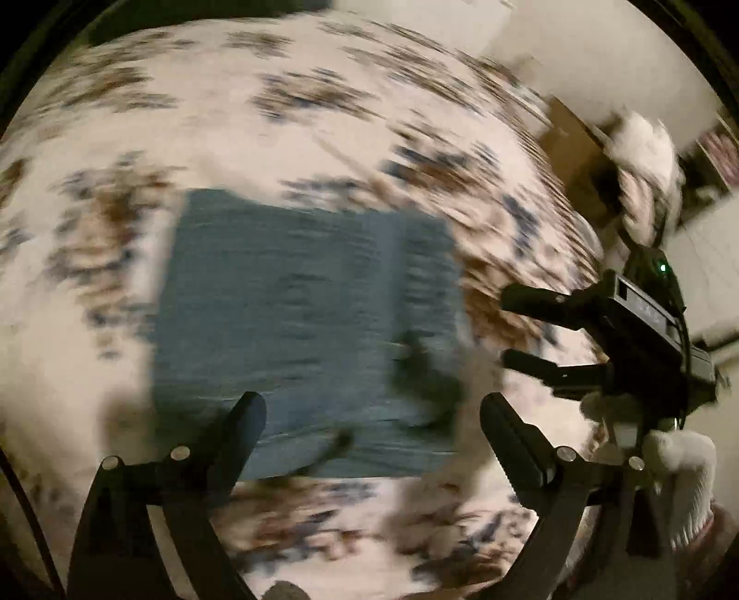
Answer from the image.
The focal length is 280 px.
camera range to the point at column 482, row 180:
0.400 meters.
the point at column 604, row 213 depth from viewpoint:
1.282 meters.
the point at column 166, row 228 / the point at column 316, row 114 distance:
0.263 meters.
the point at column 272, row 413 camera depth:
0.192 meters.
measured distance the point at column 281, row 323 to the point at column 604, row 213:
2.014 meters.
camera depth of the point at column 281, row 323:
0.218 meters.
